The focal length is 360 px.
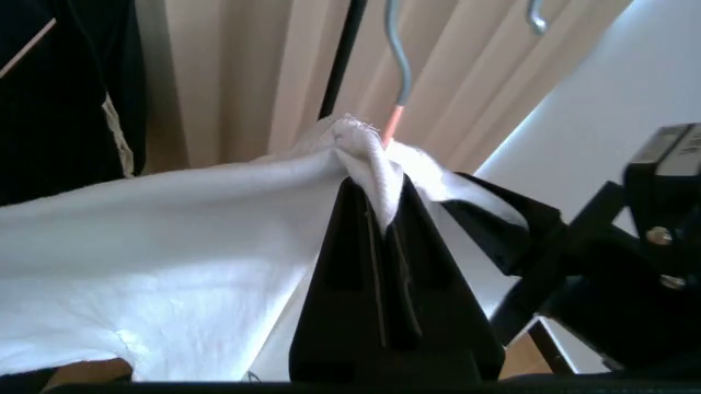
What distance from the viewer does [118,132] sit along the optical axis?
437 millimetres

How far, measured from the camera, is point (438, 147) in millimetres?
1118

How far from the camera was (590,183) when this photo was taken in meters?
0.912

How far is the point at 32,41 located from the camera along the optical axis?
33.9 cm

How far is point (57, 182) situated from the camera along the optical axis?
13.86 inches

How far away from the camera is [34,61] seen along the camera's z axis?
340 millimetres

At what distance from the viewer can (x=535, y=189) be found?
1.053 metres

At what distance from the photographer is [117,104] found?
1.479 ft
